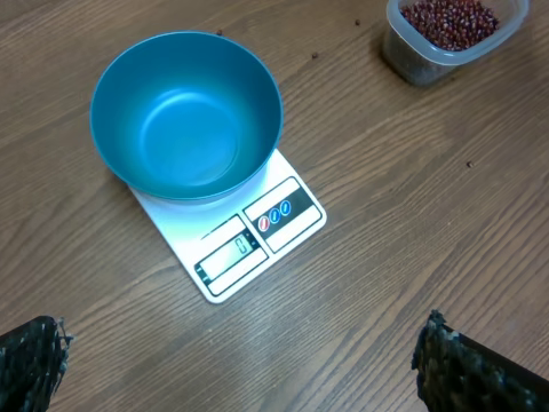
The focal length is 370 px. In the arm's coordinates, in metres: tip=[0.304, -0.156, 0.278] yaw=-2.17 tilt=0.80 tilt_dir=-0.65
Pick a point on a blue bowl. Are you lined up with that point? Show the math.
Blue bowl: at (188, 104)
Where the gripper would land if lowered vertically: (224, 339)
Error right in the picture ≈ -0.045 m
Error up in the picture ≈ 0.233 m
Picture right, in the arm's axes = (cos(yaw), sin(yaw)) = (cos(-2.17), sin(-2.17)) = (-0.564, -0.826)
Picture up, in the arm's axes = (-sin(yaw), cos(yaw)) = (0.826, -0.564)
Move = error right × picture right + error up × picture up = -0.045 × (-0.564, -0.826) + 0.233 × (0.826, -0.564) = (0.218, -0.094) m
New position = tip + move = (0.304, -0.156) + (0.218, -0.094) = (0.522, -0.250) m
Distance to move = √(0.218² + (-0.094)²) = 0.237 m
Lined up (within 0.02 m)? 0.237 ≥ 0.02, so no
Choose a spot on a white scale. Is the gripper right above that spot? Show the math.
White scale: at (231, 234)
Where the gripper would land if lowered vertically: (224, 339)
Error right in the picture ≈ 0.004 m
Error up in the picture ≈ 0.100 m
Picture right, in the arm's axes = (cos(yaw), sin(yaw)) = (cos(-2.17), sin(-2.17)) = (-0.564, -0.826)
Picture up, in the arm's axes = (-sin(yaw), cos(yaw)) = (0.826, -0.564)
Move = error right × picture right + error up × picture up = 0.004 × (-0.564, -0.826) + 0.100 × (0.826, -0.564) = (0.080, -0.060) m
New position = tip + move = (0.304, -0.156) + (0.080, -0.060) = (0.384, -0.216) m
Distance to move = √(0.080² + (-0.060)²) = 0.100 m
Lined up (within 0.02 m)? 0.100 ≥ 0.02, so no
